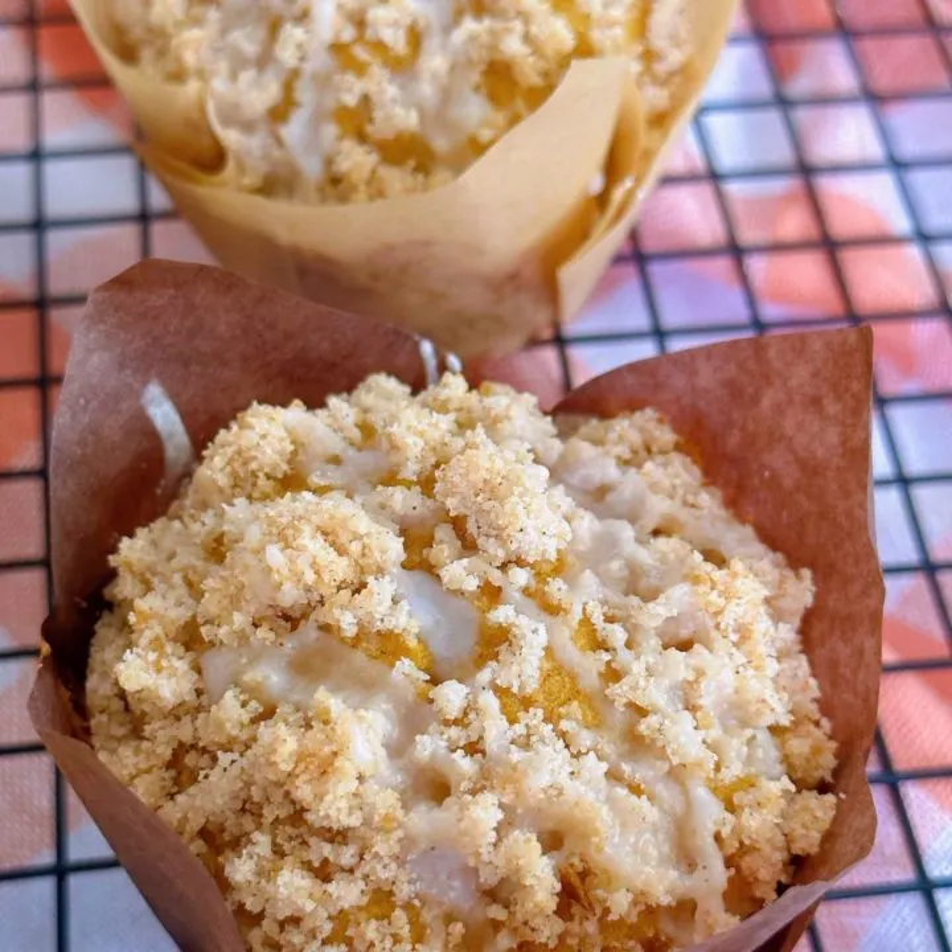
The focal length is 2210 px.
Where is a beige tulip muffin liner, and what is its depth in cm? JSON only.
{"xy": [315, 355], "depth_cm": 23.2}
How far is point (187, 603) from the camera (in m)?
0.210
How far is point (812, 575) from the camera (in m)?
0.220
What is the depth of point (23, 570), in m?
0.251
